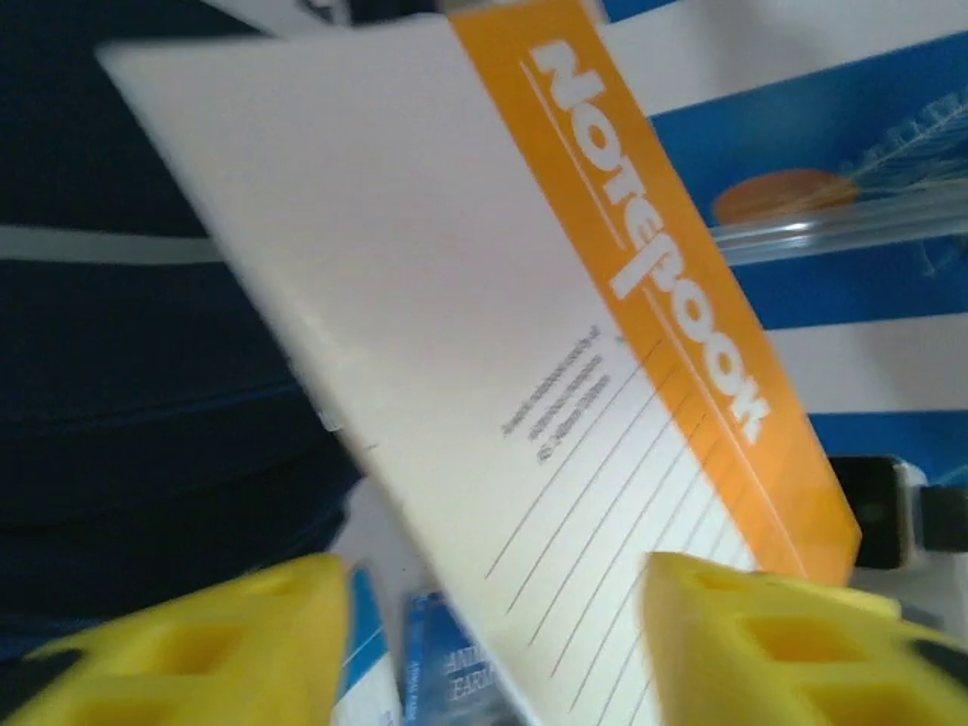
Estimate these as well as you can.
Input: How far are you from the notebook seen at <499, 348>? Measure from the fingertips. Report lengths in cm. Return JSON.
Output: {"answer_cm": 4.6}
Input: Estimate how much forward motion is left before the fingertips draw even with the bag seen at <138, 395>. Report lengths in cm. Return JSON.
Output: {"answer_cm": 10.2}
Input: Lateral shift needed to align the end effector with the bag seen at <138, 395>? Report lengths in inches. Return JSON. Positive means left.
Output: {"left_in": 4.6}
